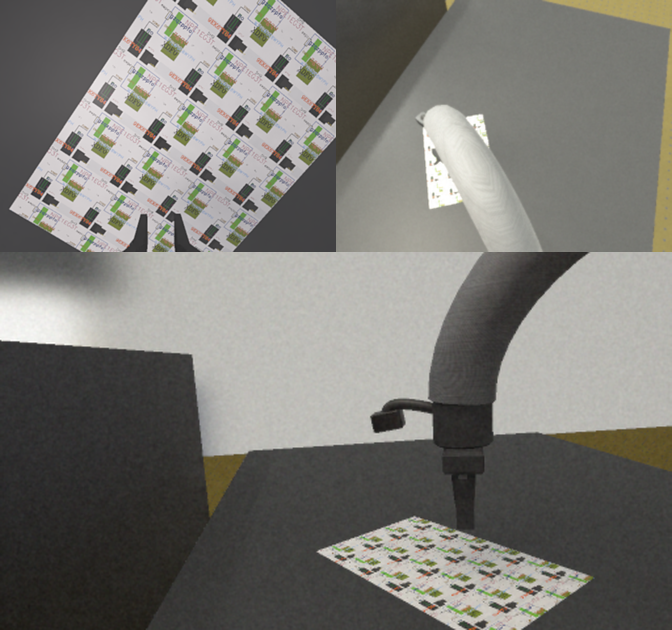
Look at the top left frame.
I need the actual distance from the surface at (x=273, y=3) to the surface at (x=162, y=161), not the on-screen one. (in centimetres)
About 16.6 centimetres apart.
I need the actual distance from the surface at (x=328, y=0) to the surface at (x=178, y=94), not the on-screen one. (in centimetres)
About 14.7 centimetres apart.
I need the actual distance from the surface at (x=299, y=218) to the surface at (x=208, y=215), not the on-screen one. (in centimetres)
About 9.3 centimetres apart.
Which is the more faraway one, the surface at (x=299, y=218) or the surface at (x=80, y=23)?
The surface at (x=299, y=218) is further.
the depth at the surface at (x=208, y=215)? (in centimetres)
Looks like 21.0 centimetres.
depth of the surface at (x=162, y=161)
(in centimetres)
Approximately 19.6 centimetres.
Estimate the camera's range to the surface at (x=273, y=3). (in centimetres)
It's 17.6 centimetres away.
